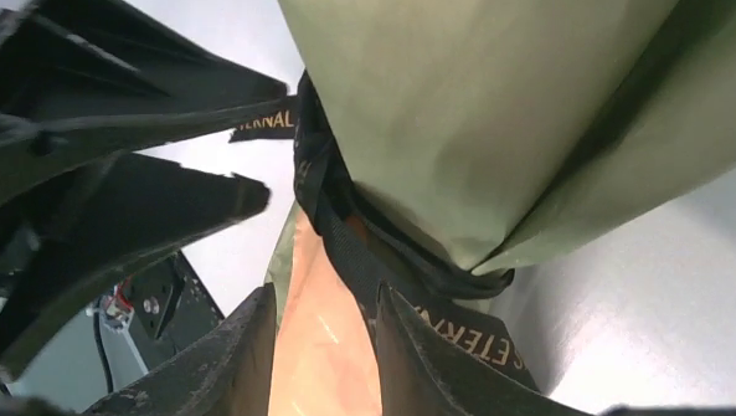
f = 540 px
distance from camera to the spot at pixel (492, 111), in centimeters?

Approximately 13.7 cm.

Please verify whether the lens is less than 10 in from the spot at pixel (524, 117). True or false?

True.

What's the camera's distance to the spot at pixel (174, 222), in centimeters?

20.6 cm or so.

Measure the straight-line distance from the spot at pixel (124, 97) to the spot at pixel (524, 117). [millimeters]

I get 114 mm.

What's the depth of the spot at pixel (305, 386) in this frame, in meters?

I'd say 0.223 m.

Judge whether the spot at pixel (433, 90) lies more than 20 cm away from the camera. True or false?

False.

